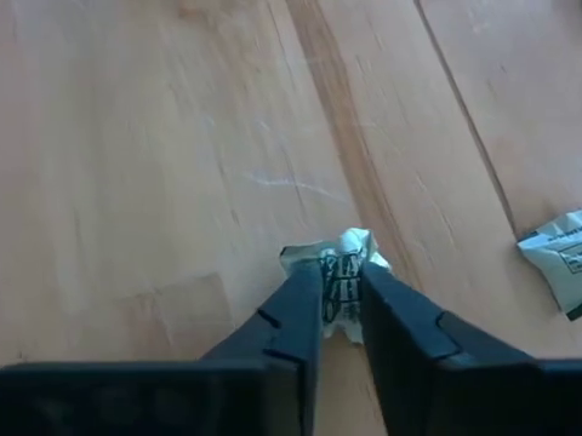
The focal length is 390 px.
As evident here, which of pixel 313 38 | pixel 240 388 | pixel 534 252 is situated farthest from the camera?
pixel 313 38

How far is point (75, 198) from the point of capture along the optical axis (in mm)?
118

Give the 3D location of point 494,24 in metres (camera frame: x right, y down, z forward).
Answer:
(0.071, -0.067, 0.133)

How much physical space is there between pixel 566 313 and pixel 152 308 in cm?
11.8

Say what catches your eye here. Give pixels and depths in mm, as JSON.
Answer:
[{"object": "sachet", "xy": [342, 259], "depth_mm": 101}]

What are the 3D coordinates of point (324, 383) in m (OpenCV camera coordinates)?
(0.009, 0.045, 0.107)

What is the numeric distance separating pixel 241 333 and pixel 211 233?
0.175 ft

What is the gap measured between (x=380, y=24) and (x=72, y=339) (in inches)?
5.33

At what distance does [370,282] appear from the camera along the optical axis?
0.094m

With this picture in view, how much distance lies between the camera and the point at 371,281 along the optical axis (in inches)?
3.68

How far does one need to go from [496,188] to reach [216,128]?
3.49 inches

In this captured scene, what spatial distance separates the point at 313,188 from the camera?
0.392 feet

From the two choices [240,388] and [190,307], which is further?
[190,307]

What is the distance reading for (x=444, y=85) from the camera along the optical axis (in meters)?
0.128

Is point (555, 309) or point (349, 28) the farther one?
point (349, 28)

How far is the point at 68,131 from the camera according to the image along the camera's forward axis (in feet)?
0.404

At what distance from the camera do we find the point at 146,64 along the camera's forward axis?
0.422 ft

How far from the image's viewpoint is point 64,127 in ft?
0.405
